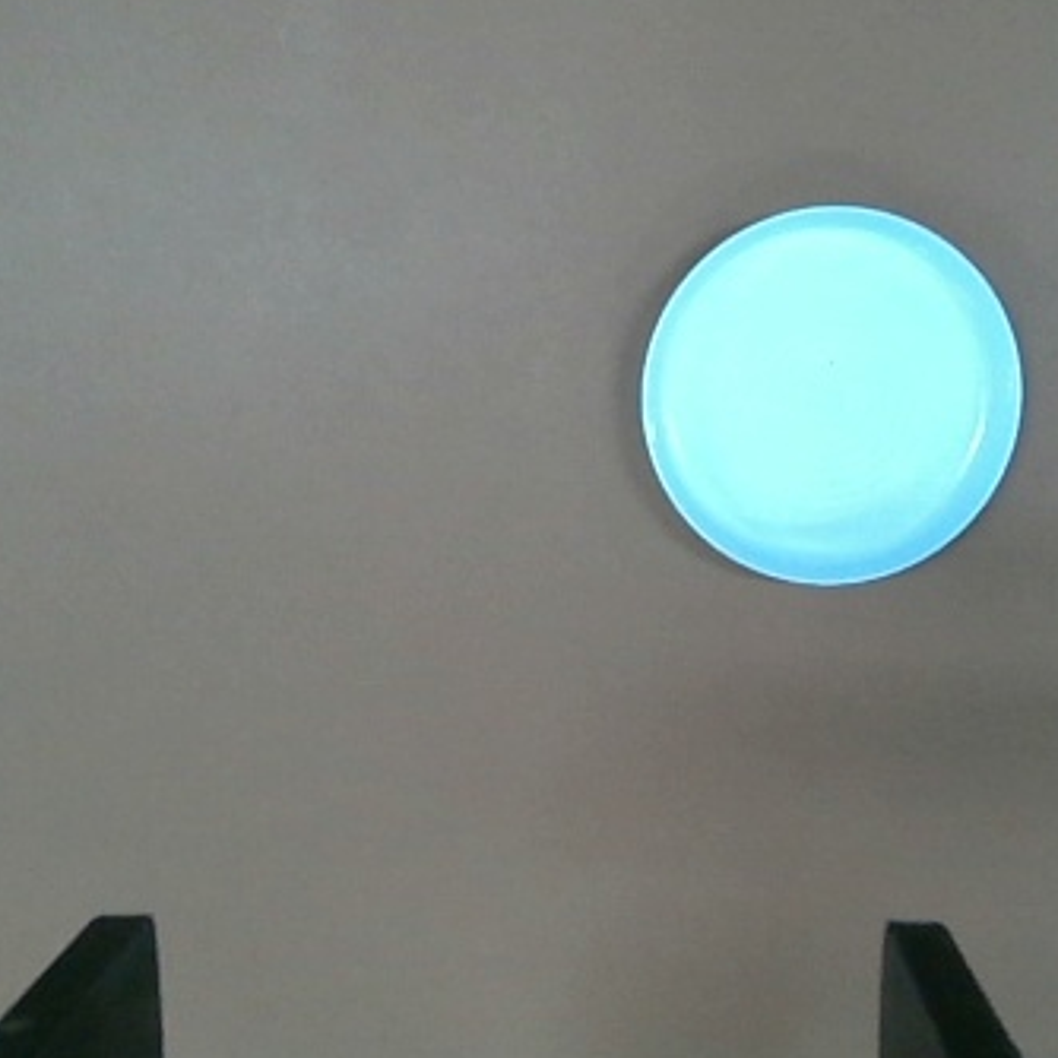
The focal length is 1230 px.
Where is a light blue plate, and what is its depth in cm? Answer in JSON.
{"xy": [834, 369], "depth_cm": 61.7}
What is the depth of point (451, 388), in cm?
63.4
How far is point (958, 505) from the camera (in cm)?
61.6
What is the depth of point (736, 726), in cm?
65.1
